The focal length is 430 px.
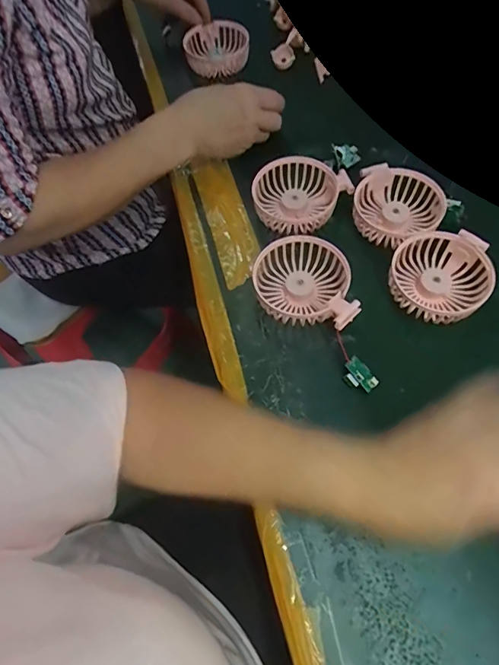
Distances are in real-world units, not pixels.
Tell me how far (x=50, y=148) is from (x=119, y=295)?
1.035 feet

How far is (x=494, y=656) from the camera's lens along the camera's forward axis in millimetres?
286

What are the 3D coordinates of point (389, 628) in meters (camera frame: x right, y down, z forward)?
(0.098, 0.206, 0.296)

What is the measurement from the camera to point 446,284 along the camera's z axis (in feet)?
1.315

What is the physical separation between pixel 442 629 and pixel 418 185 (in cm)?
39.5

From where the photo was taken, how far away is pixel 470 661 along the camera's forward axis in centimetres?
28.6

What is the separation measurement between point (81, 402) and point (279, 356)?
0.183m

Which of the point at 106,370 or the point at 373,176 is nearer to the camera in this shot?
the point at 106,370

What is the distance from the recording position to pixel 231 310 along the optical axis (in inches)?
16.51

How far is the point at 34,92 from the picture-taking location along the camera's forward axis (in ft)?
1.381

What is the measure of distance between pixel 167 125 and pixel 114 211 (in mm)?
109

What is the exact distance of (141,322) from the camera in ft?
2.831

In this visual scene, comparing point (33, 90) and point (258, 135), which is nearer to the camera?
point (33, 90)

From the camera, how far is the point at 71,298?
2.281ft

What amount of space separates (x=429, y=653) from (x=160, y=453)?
0.235 meters

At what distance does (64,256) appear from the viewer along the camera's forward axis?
22.56 inches

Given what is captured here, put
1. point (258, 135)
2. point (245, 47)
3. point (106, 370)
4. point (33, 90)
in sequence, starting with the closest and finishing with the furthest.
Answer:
point (106, 370)
point (33, 90)
point (258, 135)
point (245, 47)

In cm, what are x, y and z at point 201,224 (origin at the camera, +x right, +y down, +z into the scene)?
(-5.4, -12.0, 47.3)

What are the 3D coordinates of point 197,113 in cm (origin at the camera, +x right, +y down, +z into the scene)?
(-5.5, -23.0, 44.7)

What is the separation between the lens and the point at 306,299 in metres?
0.413

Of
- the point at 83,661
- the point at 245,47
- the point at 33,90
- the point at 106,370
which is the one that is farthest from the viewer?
the point at 245,47

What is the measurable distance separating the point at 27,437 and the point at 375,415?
26.5 centimetres

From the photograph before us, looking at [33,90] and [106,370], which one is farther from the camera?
[33,90]
